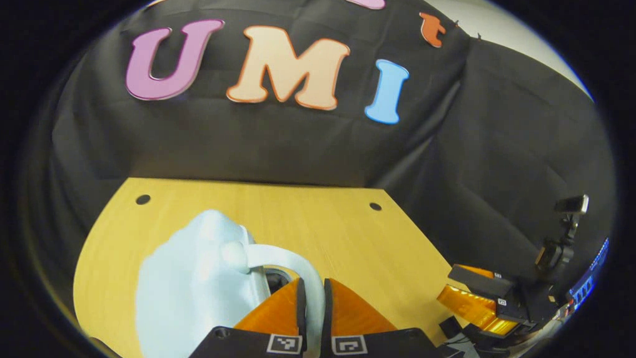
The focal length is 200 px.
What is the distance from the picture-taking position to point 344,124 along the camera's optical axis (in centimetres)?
65.6

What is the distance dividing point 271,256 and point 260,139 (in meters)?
0.523

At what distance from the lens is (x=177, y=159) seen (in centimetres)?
54.1

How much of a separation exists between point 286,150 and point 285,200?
0.618 ft

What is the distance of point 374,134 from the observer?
713 mm

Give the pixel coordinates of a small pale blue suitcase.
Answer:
(194, 295)

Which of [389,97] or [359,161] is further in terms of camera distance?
[359,161]

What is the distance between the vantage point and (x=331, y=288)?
0.366 feet

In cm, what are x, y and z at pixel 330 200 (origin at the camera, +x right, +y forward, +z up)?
(4.5, 71.5, -8.8)

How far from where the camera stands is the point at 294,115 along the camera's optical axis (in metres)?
0.584

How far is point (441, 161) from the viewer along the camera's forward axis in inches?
31.28

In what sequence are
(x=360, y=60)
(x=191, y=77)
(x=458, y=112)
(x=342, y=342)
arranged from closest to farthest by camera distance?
(x=342, y=342) < (x=191, y=77) < (x=360, y=60) < (x=458, y=112)

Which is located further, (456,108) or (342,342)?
(456,108)

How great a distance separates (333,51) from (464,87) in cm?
67.7

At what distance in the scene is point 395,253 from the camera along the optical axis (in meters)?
0.532

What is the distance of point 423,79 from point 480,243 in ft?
2.827

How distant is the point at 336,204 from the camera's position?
2.304 feet

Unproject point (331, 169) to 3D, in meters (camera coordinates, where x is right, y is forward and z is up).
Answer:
(0.052, 0.760, 0.042)

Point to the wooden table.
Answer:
(325, 220)
